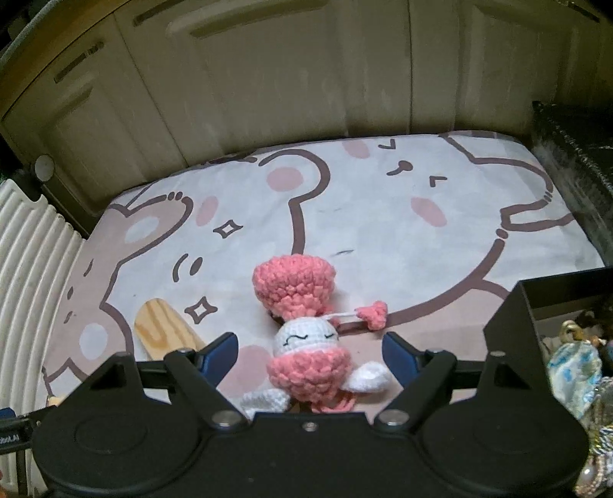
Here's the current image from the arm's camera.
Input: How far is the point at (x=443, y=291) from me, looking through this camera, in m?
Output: Depth: 0.223 m.
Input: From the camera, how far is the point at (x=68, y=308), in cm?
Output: Its depth is about 30.1 cm.
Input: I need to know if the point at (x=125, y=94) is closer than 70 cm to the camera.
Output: Yes.
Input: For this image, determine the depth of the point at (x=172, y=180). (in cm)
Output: 38.6 cm, roughly.
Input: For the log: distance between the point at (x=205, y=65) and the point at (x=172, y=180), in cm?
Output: I get 18.3 cm.
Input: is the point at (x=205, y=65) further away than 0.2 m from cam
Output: Yes.
